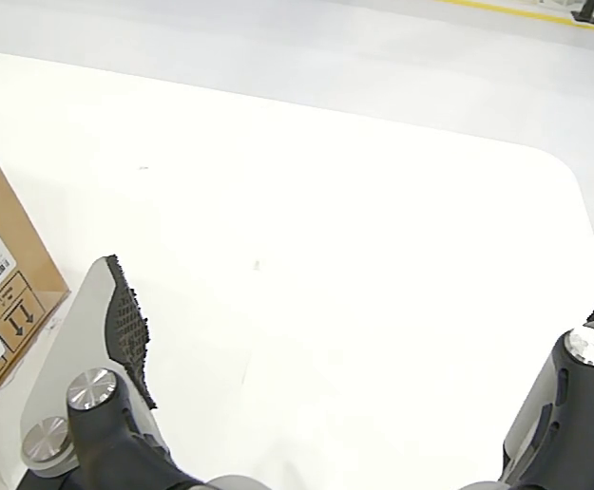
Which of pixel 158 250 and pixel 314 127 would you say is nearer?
pixel 158 250

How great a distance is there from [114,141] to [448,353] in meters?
0.363

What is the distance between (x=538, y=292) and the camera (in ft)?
1.178

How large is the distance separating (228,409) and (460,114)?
1.622 m

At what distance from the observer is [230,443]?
29.0cm

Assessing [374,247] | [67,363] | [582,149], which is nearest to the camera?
[67,363]

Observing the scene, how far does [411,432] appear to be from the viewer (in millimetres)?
292

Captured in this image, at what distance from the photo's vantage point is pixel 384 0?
90.44 inches

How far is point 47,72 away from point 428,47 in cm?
180.4

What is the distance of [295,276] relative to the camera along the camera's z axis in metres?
0.368

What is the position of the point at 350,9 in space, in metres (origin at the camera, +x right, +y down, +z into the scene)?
(0.219, -1.157, 2.205)

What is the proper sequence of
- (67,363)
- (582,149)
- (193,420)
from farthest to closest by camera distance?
(582,149)
(193,420)
(67,363)

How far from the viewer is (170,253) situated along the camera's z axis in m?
0.382

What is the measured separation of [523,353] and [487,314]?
3.9 centimetres

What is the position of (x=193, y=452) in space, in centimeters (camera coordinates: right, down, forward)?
(-6.2, 12.2, 28.8)

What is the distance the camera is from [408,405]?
0.303 m

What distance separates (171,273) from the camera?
369mm

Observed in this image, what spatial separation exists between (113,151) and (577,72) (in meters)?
2.148

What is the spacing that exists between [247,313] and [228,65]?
1685 millimetres

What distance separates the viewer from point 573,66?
192.7cm

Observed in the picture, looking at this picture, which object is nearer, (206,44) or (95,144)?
(95,144)

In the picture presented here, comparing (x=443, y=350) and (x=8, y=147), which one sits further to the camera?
(x=8, y=147)

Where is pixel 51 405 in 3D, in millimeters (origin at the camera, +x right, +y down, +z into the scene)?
(-47, 31, 97)
